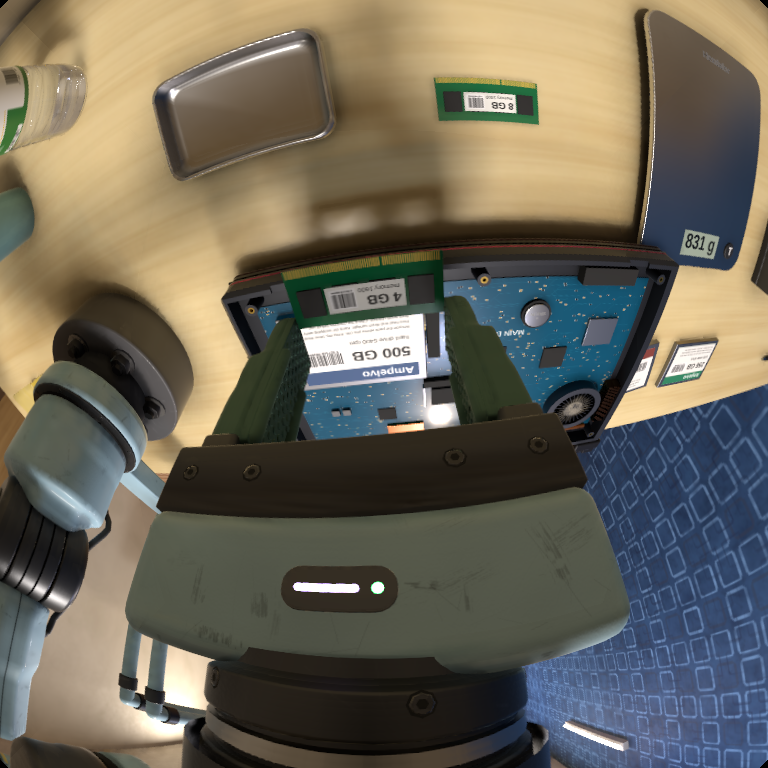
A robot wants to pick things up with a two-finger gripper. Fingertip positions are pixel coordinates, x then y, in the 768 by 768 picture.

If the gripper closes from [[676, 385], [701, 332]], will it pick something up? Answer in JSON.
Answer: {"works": true}

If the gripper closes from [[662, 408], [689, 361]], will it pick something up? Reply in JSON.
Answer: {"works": false, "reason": "finger_hits_object"}

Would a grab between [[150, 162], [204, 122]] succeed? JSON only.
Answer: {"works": true}

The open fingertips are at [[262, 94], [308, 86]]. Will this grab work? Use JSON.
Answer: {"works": false, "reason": "slips"}

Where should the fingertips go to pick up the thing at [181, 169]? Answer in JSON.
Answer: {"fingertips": [[232, 47], [259, 166]]}

